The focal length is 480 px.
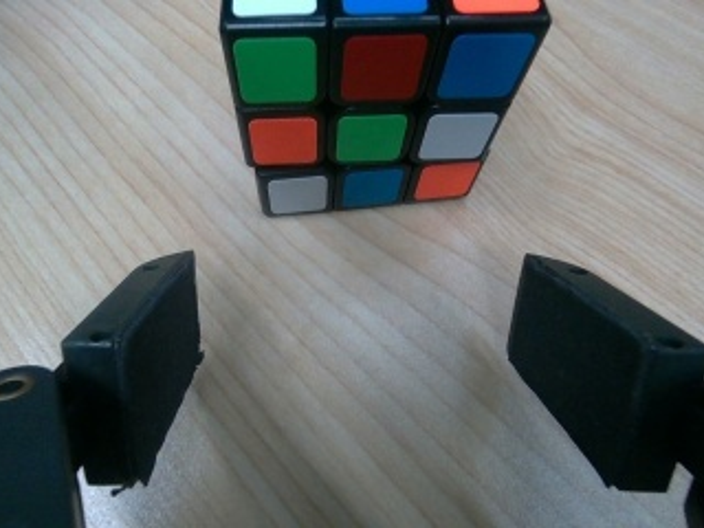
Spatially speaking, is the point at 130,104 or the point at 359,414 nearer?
the point at 359,414

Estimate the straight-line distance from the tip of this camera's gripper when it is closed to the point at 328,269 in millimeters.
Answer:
11

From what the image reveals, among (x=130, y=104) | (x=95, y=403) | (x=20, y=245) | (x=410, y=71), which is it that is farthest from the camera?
(x=130, y=104)

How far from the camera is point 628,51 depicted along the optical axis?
0.167 metres

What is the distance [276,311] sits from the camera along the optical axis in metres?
0.115

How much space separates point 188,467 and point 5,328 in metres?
0.056

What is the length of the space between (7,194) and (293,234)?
80 mm

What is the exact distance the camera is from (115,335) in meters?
0.059

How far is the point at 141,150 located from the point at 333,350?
8.0 cm

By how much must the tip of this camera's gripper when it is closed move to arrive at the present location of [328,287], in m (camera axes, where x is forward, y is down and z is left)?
(0.006, -0.001, 0.004)

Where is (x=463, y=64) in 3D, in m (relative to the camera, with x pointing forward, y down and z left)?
(0.089, -0.036, -0.020)

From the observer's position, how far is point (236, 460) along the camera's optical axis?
0.325 feet

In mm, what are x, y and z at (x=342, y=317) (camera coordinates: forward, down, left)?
(116, 13, 3)

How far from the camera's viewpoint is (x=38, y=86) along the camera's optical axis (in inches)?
5.53

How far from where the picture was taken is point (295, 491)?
0.321 ft

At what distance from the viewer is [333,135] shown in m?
0.102

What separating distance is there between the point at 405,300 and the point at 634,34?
0.131 metres

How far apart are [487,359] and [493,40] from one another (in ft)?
0.224

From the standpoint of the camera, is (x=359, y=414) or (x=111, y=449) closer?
(x=111, y=449)

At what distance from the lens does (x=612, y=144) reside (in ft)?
0.485

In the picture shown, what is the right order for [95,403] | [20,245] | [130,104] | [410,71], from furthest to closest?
1. [130,104]
2. [20,245]
3. [410,71]
4. [95,403]

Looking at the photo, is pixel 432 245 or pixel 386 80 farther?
pixel 432 245

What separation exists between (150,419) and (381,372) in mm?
56

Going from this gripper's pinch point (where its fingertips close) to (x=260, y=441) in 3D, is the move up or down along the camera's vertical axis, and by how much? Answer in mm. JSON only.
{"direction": "down", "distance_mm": 32}

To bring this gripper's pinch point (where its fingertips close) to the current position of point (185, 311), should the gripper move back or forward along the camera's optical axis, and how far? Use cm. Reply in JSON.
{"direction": "back", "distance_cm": 3.1}

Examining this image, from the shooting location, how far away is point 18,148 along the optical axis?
13.0cm

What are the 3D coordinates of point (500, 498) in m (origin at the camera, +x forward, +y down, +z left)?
(0.101, 0.048, -0.030)
